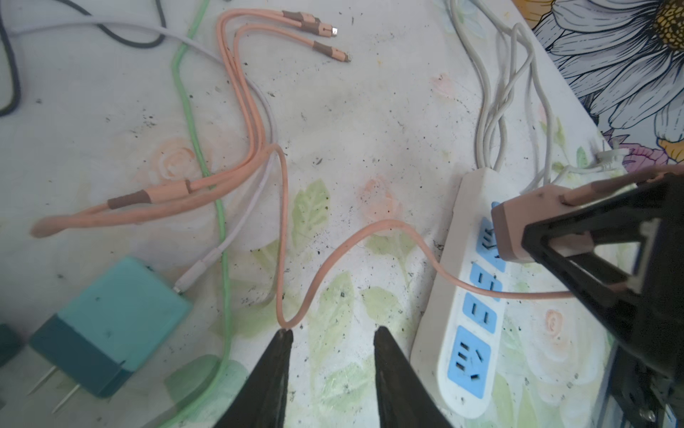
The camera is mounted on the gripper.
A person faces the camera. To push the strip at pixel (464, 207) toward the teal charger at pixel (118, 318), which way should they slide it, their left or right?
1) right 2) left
1)
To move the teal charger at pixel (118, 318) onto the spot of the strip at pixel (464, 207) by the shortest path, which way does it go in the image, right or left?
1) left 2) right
2)
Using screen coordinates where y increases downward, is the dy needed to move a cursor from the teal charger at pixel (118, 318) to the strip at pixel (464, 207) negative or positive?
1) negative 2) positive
1)
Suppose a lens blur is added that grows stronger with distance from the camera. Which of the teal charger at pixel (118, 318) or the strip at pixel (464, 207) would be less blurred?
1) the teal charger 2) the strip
1)
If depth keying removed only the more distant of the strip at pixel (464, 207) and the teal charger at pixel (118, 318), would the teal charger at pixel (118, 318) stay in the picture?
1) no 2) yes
2)
